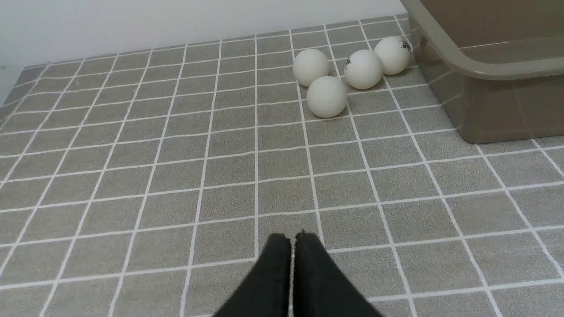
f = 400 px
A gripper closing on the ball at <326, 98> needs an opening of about 3.8 centimetres.
